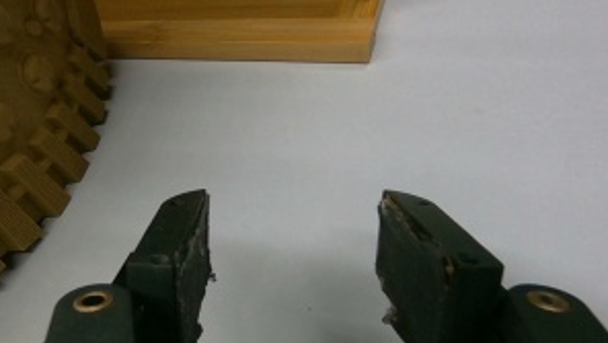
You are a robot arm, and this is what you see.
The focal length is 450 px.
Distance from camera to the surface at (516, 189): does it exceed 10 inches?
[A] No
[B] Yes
[A] No
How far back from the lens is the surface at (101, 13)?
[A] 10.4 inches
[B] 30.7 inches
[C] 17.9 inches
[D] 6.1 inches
[A] 10.4 inches
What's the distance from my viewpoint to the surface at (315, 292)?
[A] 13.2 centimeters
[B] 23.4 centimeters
[A] 13.2 centimeters
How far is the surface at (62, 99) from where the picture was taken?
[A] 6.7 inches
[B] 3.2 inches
[A] 6.7 inches
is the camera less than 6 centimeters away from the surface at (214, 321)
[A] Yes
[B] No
[B] No
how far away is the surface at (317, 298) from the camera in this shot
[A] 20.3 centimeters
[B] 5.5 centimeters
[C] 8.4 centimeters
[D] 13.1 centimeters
[D] 13.1 centimeters
